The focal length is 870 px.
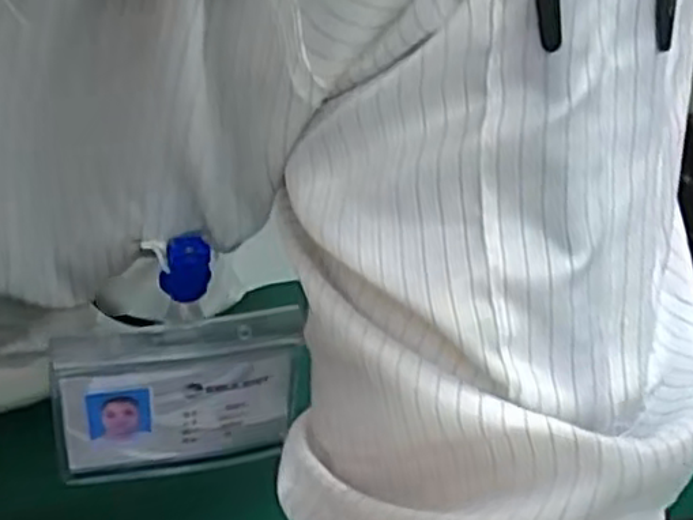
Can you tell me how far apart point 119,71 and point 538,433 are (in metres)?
0.146

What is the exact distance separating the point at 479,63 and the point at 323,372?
0.340ft

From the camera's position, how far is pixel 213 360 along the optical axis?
1.109 ft

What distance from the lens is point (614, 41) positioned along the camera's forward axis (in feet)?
0.672

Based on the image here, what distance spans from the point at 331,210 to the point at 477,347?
5.3 cm

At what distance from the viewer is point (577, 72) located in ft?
0.656

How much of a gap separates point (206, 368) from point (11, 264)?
8.3 cm

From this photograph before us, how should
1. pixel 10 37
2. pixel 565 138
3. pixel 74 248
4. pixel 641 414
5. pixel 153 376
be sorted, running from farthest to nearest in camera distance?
1. pixel 153 376
2. pixel 74 248
3. pixel 641 414
4. pixel 10 37
5. pixel 565 138

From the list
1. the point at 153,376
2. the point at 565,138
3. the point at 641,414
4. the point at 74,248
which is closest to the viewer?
the point at 565,138

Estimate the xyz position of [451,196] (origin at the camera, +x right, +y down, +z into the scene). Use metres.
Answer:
(0.026, -0.016, 0.218)

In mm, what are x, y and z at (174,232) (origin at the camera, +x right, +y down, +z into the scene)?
(-59, -10, 294)

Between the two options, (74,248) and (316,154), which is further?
(74,248)

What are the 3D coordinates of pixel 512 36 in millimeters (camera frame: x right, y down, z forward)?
(38, -51, 200)

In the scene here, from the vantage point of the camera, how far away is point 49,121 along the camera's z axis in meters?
0.249

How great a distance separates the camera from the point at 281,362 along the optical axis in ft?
1.158

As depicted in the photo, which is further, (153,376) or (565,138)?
(153,376)

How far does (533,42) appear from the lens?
0.198 m

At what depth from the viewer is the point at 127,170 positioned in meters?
0.267

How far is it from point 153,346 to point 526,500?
16.2 centimetres

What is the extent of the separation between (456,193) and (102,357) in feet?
0.538

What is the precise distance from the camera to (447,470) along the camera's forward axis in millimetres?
236

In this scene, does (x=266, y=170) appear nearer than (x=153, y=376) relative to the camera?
Yes

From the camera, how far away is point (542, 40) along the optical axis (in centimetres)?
19.7
